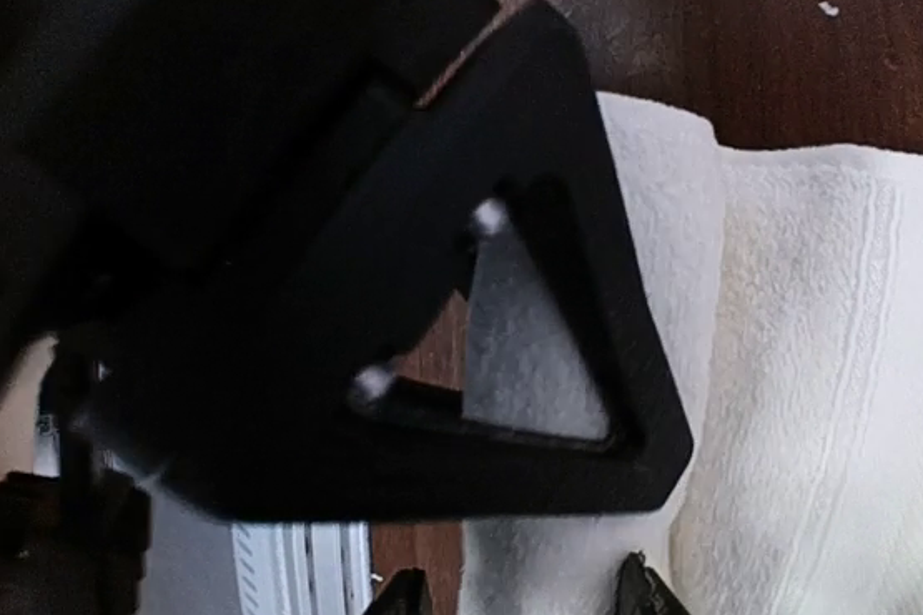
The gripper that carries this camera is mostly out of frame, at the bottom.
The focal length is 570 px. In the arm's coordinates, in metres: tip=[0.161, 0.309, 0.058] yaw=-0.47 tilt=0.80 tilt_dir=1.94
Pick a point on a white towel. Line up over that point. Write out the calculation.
White towel: pixel (839, 399)
Where the gripper would land: (533, 590)
Offset right in the picture ≈ 0.048 m
Offset up in the picture ≈ 0.032 m
Picture right, in the arm's axes = (cos(yaw), sin(yaw)) = (cos(-0.47), sin(-0.47)) = (0.892, -0.453)
Picture up, in the arm's axes = (-sin(yaw), cos(yaw)) = (0.453, 0.892)
Move = offset right × picture right + offset up × picture up = 0.048 × (0.892, -0.453) + 0.032 × (0.453, 0.892) = (0.057, 0.007) m
Goal = tip + move = (0.161, 0.309) + (0.057, 0.007) = (0.218, 0.316) m
Length of the move = √(0.057² + 0.007²) = 0.057 m
Lined up already (within 0.02 m)? 0.057 ≥ 0.02, so no
